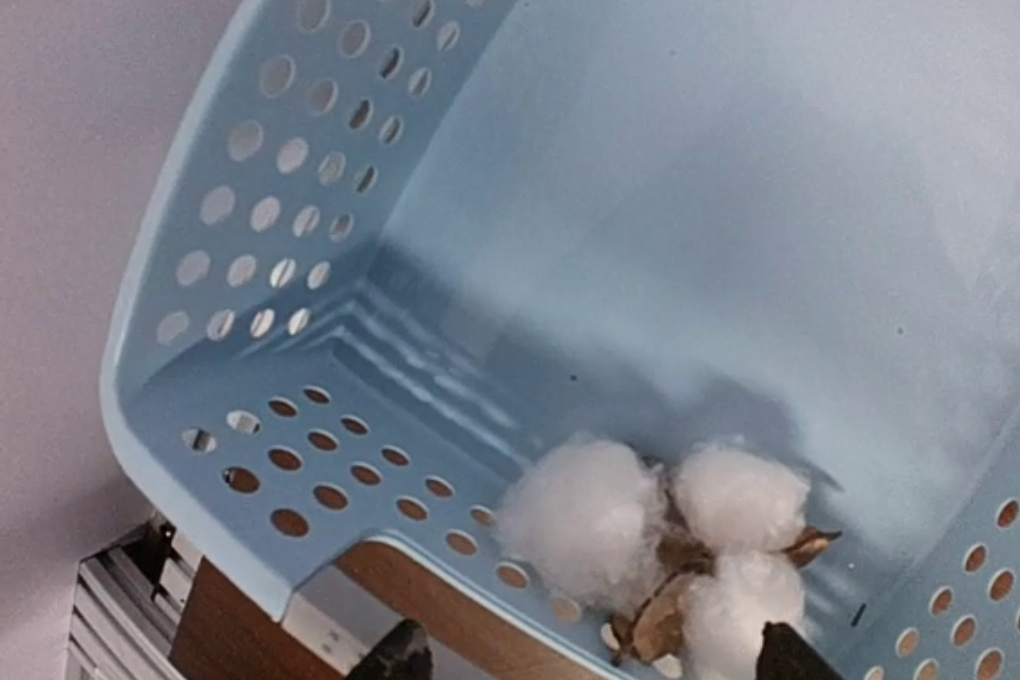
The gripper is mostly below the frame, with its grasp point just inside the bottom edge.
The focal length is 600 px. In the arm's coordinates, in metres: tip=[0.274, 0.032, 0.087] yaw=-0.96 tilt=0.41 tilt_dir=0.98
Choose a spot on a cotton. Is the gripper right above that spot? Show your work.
Cotton: at (741, 503)
Going straight down, the gripper lands at: (622, 559)
Gap right in the picture ~ 0.029 m
Gap up in the picture ~ 0.010 m
Picture right, in the arm's axes = (cos(yaw), sin(yaw)) = (cos(-0.96), sin(-0.96)) = (0.574, -0.819)
Picture up, in the arm's axes = (-sin(yaw), cos(yaw)) = (0.819, 0.574)
Move = gap right * picture right + gap up * picture up = 0.029 * (0.574, -0.819) + 0.010 * (0.819, 0.574) = (0.025, -0.018) m
Target = tip + move = (0.274, 0.032) + (0.025, -0.018) = (0.299, 0.014) m
Length of the move = sqrt(0.025**2 + (-0.018)**2) = 0.031 m
Lined up (within 0.02 m)? 0.031 >= 0.02, so no
